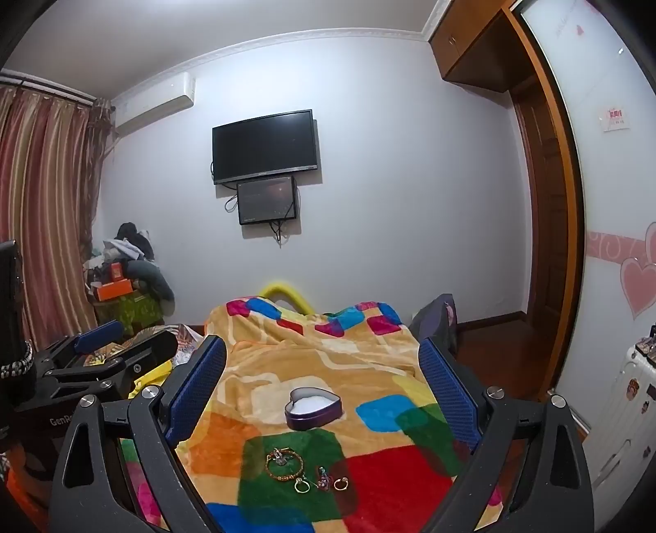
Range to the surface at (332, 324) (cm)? 102.1 cm
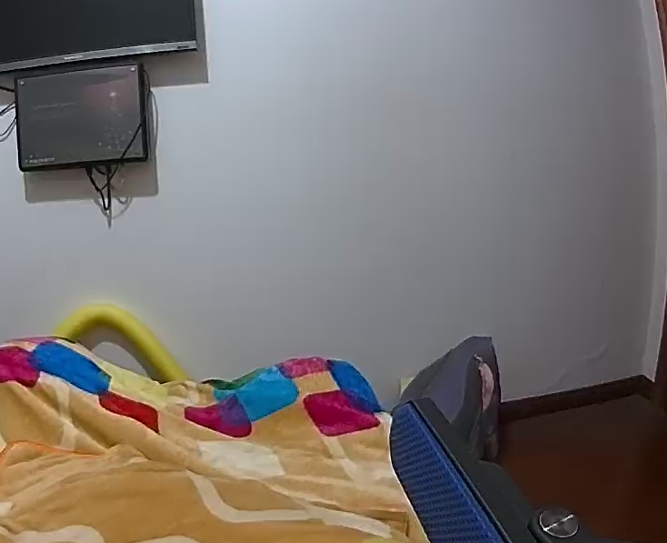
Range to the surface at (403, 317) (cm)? 182.7 cm
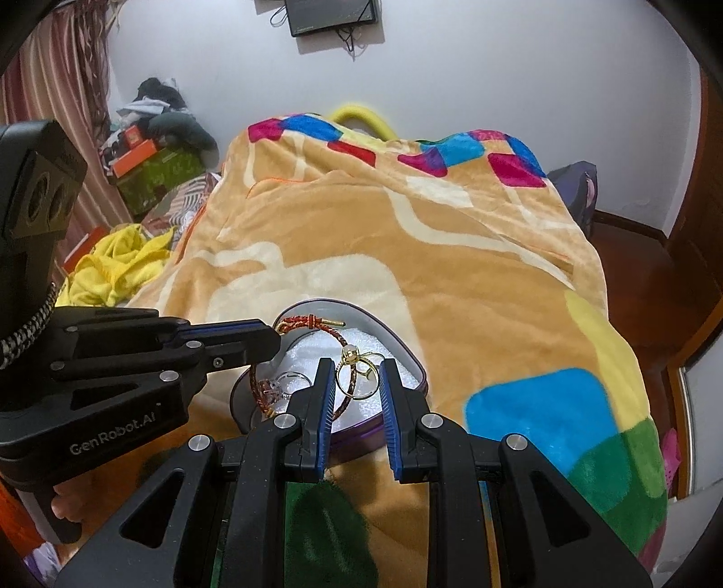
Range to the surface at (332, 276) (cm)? 23.3 cm
